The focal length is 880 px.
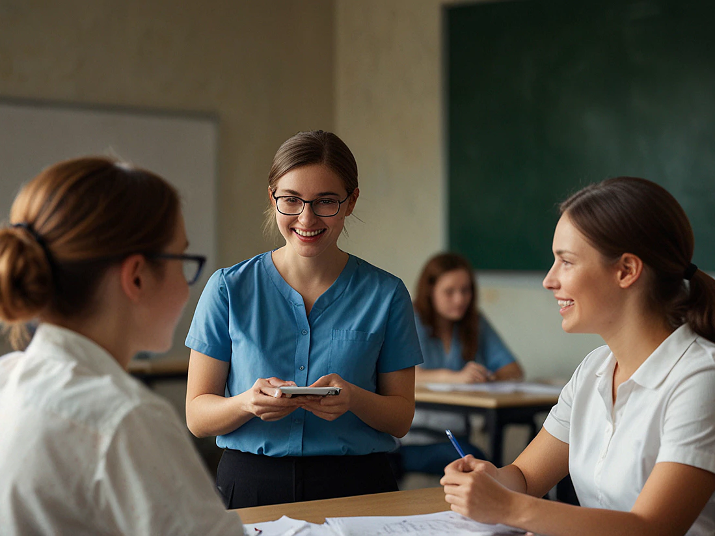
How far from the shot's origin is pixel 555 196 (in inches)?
213

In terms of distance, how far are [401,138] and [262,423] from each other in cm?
431

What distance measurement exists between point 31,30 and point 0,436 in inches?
179

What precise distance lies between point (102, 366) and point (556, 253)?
939 millimetres

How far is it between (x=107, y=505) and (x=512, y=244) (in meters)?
4.71

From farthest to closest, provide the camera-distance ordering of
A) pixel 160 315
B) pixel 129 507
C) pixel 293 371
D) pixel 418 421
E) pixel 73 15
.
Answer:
pixel 73 15
pixel 418 421
pixel 293 371
pixel 160 315
pixel 129 507

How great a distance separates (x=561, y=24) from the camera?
5.39 m

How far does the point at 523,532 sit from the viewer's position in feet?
5.40

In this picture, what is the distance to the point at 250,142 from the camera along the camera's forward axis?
6.05m

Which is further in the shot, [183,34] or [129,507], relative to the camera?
[183,34]

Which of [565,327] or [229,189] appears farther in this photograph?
[229,189]

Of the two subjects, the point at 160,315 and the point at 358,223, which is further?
the point at 358,223

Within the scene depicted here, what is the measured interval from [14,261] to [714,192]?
14.4 feet

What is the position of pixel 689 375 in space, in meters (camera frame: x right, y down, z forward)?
(0.58, 0.19, 1.57)

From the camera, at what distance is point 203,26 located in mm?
5819

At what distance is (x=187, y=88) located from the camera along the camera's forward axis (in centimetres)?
574

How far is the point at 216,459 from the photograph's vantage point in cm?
574

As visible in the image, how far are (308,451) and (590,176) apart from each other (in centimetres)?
365

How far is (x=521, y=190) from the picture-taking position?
556cm

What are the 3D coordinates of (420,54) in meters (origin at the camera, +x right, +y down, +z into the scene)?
(0.43, -1.46, 6.01)

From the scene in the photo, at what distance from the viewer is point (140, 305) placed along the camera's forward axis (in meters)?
1.27

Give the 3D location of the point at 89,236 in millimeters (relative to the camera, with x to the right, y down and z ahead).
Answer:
(-363, -43, 1182)

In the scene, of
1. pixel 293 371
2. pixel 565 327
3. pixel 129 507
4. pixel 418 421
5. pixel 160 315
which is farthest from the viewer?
pixel 418 421
